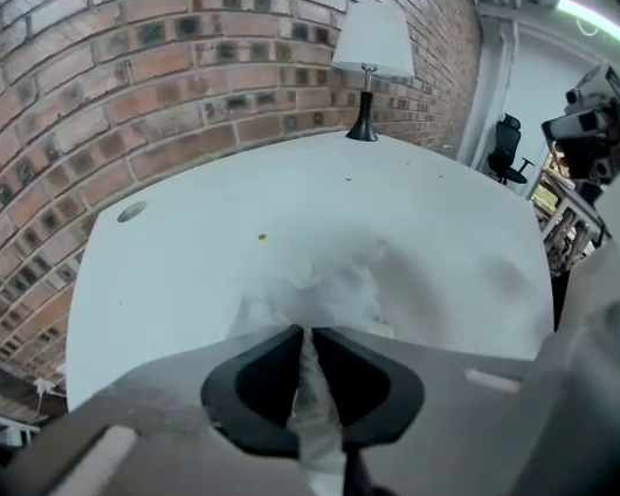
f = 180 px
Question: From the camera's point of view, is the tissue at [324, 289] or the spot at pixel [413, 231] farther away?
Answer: the spot at pixel [413, 231]

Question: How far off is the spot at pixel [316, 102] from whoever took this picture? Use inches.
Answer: roughly 16.4 inches

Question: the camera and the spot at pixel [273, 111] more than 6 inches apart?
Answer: yes

